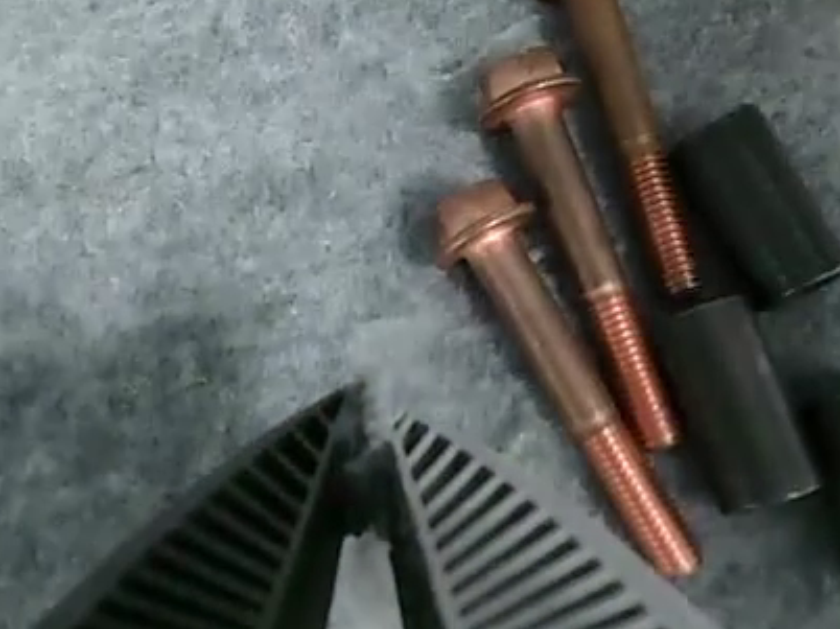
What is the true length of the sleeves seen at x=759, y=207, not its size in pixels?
approximately 3 cm
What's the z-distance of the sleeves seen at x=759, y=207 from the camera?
approximately 16 cm
